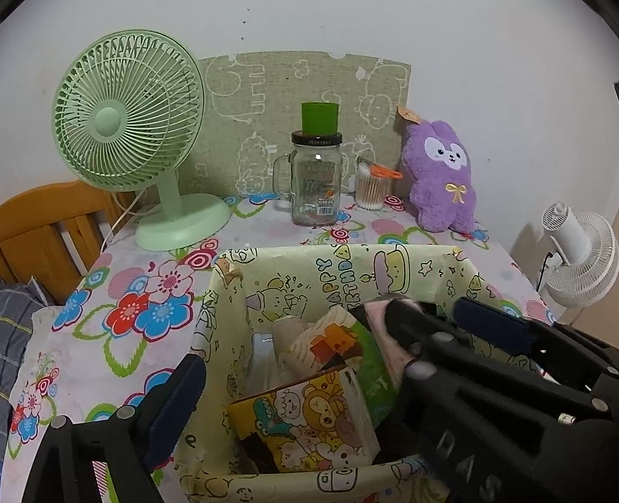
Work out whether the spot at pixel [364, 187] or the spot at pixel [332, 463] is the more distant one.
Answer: The spot at pixel [364, 187].
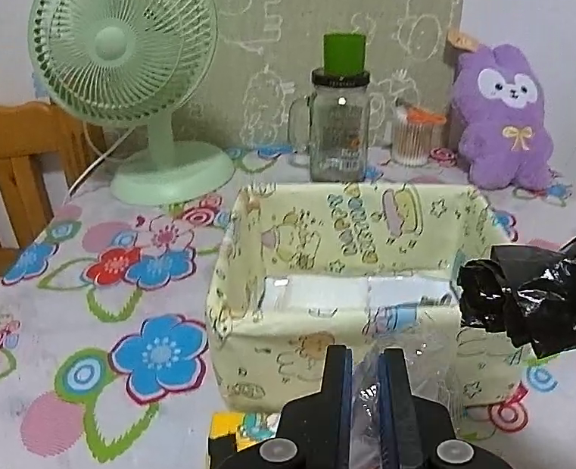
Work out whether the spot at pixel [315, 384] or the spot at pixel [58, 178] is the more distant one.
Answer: The spot at pixel [58, 178].
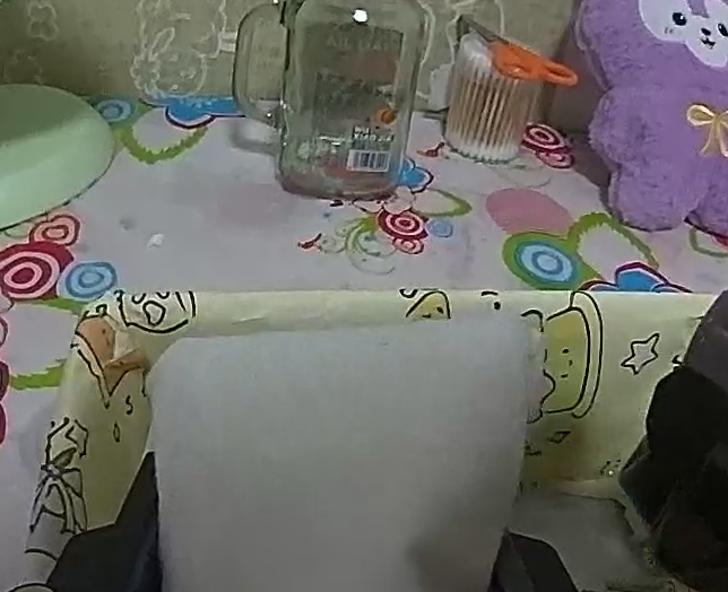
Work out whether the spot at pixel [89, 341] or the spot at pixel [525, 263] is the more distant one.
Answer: The spot at pixel [525, 263].
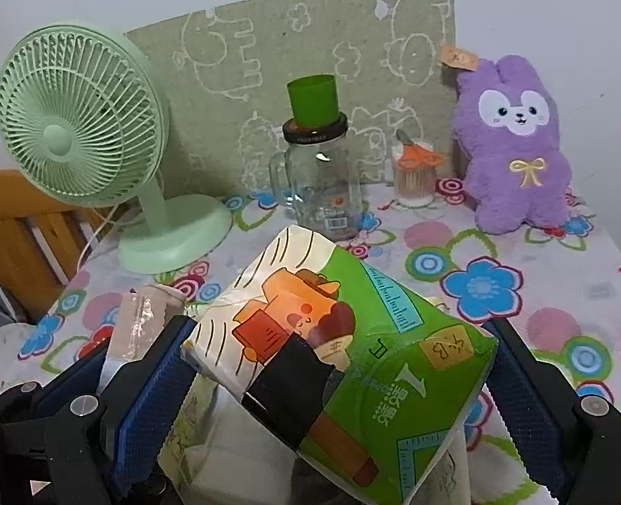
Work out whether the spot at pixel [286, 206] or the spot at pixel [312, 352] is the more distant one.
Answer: The spot at pixel [286, 206].
